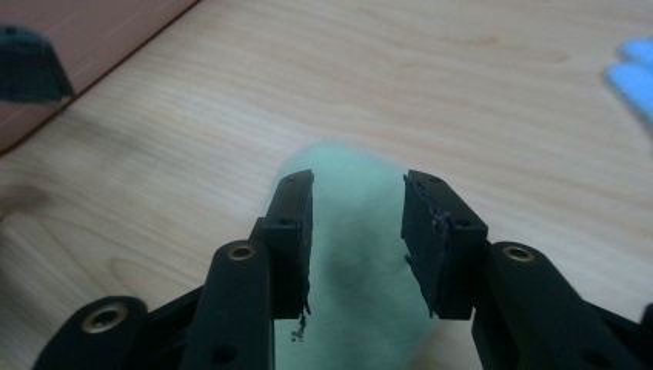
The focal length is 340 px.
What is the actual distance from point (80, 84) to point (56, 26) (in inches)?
1.36

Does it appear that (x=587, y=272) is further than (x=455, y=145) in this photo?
No

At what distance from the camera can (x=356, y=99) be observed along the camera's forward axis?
7.64 inches

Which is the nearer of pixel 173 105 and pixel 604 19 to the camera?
pixel 173 105

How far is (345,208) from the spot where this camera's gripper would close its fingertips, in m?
0.007

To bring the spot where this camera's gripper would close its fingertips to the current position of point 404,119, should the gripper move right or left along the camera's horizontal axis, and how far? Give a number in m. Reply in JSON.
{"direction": "right", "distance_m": 0.034}

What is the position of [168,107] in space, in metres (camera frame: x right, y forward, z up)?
(-0.095, 0.201, 0.047)

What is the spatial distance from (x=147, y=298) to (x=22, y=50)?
3.87 inches

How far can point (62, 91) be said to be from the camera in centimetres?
12.1

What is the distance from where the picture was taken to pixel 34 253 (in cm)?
15.3

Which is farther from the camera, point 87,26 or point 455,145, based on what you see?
point 87,26

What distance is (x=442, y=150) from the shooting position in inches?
6.71

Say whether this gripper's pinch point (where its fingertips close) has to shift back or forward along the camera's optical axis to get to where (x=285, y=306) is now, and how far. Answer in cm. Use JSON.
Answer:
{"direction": "back", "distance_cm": 4.3}

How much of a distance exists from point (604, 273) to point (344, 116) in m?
0.136

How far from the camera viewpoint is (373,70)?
0.207 metres

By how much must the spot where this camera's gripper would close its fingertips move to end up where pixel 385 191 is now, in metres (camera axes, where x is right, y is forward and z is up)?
(0.013, 0.009, 0.004)

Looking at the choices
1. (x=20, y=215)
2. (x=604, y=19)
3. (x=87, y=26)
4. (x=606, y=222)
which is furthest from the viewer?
(x=604, y=19)

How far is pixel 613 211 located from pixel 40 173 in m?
0.282

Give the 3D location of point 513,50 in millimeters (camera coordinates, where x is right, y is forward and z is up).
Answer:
(119, 210, 85)

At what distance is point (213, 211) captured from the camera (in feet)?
0.521

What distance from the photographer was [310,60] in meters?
0.216

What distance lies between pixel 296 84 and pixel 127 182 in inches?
4.29

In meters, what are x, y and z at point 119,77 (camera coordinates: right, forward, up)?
(-0.136, 0.219, 0.070)

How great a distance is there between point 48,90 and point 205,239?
0.081m

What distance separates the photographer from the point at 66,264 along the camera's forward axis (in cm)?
14.9

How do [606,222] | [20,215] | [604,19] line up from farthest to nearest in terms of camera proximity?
[604,19] > [20,215] > [606,222]

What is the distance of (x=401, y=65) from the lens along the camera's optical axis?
20.8cm
